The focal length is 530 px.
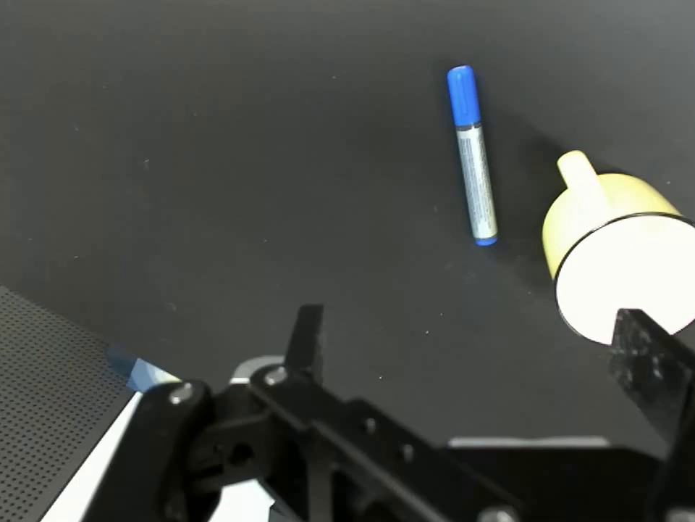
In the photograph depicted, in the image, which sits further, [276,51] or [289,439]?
[276,51]

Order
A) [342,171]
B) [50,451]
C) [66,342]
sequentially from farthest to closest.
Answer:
[66,342]
[50,451]
[342,171]

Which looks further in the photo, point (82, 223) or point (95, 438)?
point (95, 438)

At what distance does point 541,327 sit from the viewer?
1.456 ft

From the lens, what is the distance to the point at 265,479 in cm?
11.5

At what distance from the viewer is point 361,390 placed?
511 millimetres

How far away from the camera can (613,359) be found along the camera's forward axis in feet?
0.512

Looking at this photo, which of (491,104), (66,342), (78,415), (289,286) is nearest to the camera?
(491,104)

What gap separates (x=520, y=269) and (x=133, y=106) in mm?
324

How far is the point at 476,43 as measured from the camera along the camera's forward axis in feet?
1.139

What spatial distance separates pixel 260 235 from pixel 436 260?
0.146m

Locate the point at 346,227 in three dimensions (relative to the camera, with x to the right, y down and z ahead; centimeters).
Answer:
(-0.1, -2.7, 42.8)

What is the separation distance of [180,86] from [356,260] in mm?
187

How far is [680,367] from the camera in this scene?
0.123m

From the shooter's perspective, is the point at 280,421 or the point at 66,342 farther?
the point at 66,342

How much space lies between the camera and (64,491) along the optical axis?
2.740ft

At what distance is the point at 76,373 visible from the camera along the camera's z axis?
932 millimetres

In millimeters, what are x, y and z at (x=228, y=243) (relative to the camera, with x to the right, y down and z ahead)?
(-100, -15, 452)

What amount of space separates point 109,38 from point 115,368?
727 mm

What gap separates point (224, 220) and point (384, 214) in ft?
0.437

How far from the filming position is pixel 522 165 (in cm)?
38.0

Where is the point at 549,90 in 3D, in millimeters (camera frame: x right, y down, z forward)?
(137, -115, 353)

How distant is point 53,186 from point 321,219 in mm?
227
